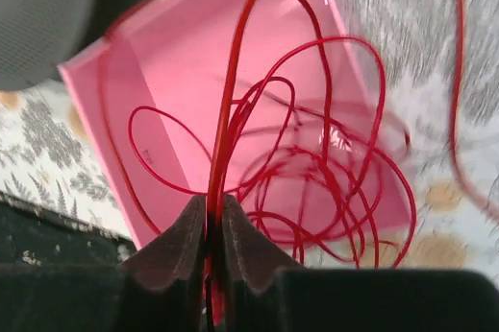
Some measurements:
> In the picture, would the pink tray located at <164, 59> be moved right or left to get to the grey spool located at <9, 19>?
left
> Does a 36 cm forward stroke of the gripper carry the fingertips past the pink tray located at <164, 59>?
Yes
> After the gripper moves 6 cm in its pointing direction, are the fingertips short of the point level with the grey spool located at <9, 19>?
Yes
